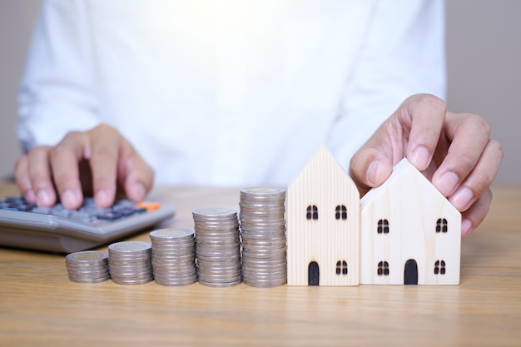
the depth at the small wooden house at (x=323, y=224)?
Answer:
47.1 cm
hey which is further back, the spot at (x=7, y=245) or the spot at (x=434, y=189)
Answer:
The spot at (x=7, y=245)
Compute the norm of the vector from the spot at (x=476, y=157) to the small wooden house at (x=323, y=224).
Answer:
11.1 cm
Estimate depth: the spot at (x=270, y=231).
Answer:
46.5 cm
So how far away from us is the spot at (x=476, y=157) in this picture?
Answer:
51.4 cm
